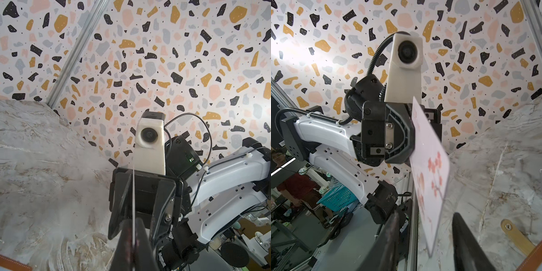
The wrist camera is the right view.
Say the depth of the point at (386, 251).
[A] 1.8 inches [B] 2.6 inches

B

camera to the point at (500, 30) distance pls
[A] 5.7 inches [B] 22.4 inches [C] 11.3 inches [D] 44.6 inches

B

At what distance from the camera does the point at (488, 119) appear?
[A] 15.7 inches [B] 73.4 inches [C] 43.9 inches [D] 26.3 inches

D

